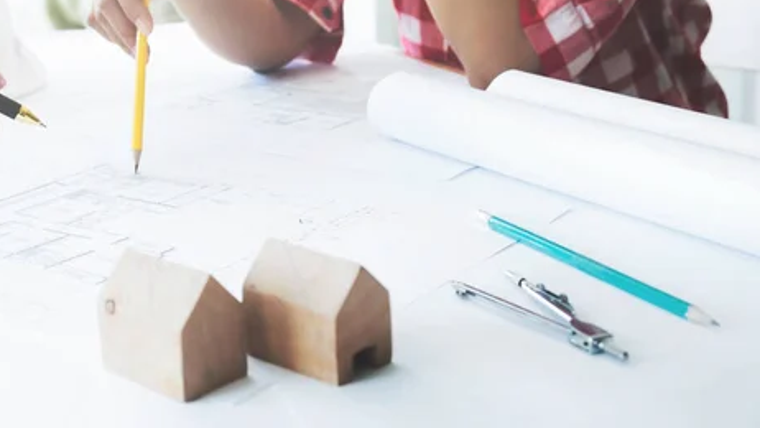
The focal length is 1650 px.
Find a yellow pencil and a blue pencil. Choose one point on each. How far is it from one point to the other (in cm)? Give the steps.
Yellow pencil: at (140, 60), depth ≈ 110.0 cm
Blue pencil: at (599, 270), depth ≈ 83.3 cm
Difference across the image ≈ 27.6 cm
Depth difference = 110.0 − 83.3 = 26.7 cm
Distance = √(difference across the image² + depth difference²) = √(27.6² + 26.7²) = 38.4 cm
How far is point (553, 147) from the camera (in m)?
0.950
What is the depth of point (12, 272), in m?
0.864
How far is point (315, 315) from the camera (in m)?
0.744
